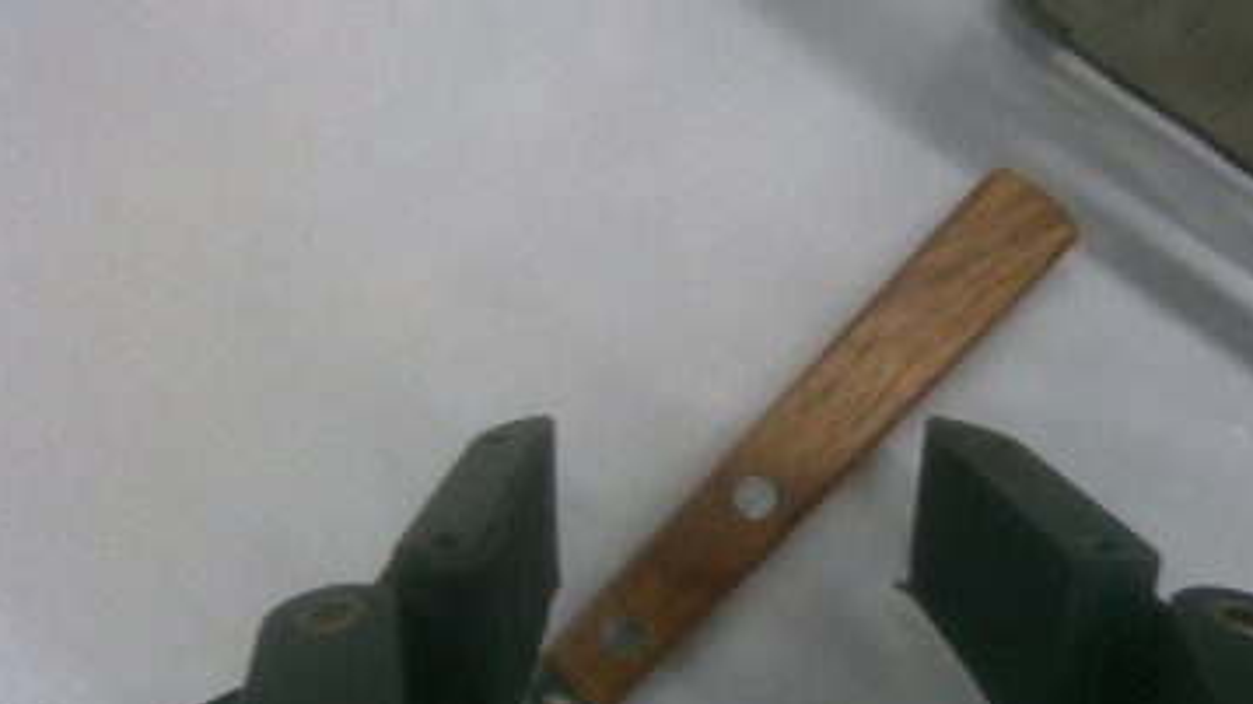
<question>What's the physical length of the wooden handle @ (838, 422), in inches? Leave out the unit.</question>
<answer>3.8</answer>
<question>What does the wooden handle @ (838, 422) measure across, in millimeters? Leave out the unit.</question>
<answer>14</answer>
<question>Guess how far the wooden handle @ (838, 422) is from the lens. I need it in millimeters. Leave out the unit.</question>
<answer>108</answer>
